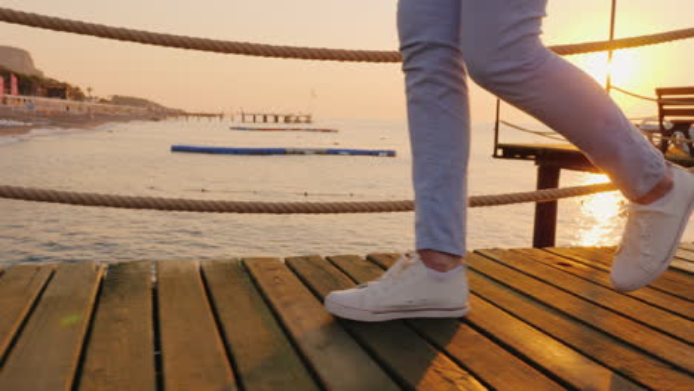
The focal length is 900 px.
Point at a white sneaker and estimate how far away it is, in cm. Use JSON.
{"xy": [402, 295], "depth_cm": 166.4}
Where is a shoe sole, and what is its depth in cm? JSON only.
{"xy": [393, 313], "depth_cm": 167.6}
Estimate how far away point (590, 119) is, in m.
1.546
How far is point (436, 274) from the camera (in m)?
1.663
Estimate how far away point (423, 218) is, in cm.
164.8
